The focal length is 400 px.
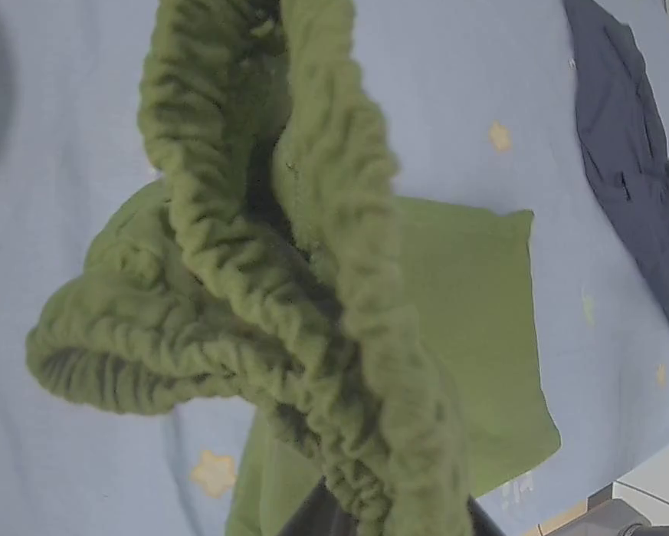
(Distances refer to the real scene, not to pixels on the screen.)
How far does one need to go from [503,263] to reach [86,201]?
0.373m

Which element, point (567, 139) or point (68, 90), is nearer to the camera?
point (68, 90)

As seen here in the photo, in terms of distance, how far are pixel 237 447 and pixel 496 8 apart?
58.1 cm

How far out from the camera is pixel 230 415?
11.45 inches

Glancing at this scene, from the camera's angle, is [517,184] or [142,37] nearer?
[142,37]

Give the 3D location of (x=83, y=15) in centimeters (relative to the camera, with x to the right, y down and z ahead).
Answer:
(-22.3, -21.3, 27.8)

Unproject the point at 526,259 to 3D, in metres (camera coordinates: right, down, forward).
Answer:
(0.203, -0.009, 0.388)

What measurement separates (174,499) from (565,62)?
0.689m

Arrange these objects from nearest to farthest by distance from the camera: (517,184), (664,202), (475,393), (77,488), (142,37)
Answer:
(77,488) < (142,37) < (475,393) < (517,184) < (664,202)

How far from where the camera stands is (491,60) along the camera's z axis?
16.55 inches

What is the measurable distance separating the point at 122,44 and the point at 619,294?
634 millimetres

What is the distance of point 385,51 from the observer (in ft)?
1.215

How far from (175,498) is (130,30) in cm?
37.6

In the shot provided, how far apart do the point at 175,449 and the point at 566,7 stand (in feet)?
2.523

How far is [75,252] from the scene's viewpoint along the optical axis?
267 millimetres

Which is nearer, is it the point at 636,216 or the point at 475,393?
the point at 475,393

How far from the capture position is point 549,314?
15.97 inches

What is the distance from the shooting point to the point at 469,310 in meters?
0.358

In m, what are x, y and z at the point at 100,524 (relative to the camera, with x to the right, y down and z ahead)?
(-0.183, 0.191, 0.248)

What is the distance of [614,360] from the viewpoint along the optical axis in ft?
1.442

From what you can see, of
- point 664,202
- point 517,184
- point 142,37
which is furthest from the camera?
point 664,202

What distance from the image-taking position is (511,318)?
0.377 m

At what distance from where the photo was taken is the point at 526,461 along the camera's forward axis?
1.179 feet
